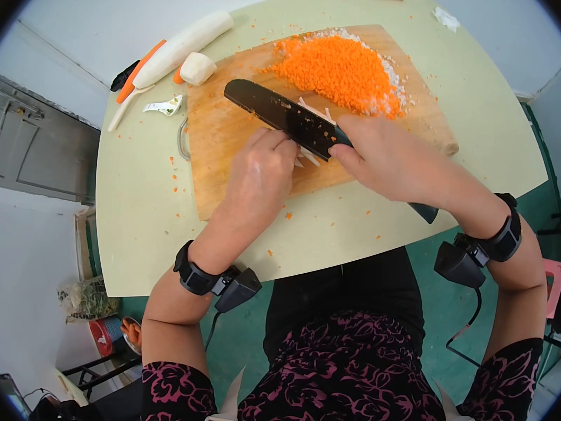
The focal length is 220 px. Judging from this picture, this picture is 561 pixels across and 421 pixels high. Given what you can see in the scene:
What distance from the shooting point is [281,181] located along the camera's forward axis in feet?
0.636

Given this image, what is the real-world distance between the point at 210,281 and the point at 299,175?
0.531ft

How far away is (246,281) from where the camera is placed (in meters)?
0.235

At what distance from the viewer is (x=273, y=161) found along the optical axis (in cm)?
18.3

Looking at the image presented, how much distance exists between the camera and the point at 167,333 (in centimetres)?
20.5

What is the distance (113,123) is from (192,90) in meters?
0.235

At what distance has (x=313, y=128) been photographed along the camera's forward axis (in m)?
0.204

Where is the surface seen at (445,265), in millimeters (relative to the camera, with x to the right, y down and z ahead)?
(146, 49, 145)

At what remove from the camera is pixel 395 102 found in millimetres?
235

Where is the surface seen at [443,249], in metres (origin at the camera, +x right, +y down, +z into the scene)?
(0.151, 0.035, 0.156)

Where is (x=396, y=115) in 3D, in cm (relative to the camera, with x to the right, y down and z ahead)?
(15.5, -12.8, 23.8)

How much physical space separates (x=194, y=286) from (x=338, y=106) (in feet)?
0.936

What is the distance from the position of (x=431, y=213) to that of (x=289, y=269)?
0.585 ft

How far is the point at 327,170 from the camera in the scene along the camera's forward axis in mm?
251

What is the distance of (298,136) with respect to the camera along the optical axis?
0.241 metres

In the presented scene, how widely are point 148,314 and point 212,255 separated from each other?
5.77 inches

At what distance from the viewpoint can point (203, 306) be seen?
0.790 ft
